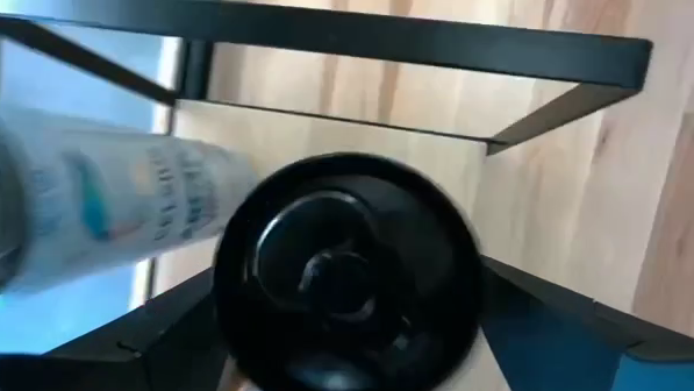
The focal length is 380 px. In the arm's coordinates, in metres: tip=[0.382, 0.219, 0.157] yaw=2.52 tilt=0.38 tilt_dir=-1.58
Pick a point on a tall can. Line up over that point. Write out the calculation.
Tall can: at (83, 194)
Where the gripper would land: (359, 275)
Error right in the picture: about -0.072 m
Error up in the picture: about 0.023 m
Picture right, in the arm's axes = (cos(yaw), sin(yaw)) = (cos(2.52), sin(2.52)) = (-0.813, 0.582)
Picture up, in the arm's axes = (-sin(yaw), cos(yaw)) = (-0.582, -0.813)
Move = error right * picture right + error up * picture up = -0.072 * (-0.813, 0.582) + 0.023 * (-0.582, -0.813) = (0.045, -0.061) m
Goal = tip + move = (0.382, 0.219) + (0.045, -0.061) = (0.427, 0.158) m
Distance to move = sqrt(0.045^2 + (-0.061)^2) = 0.076 m
Lined up to begin with (within 0.02 m)? 0.076 >= 0.02, so no
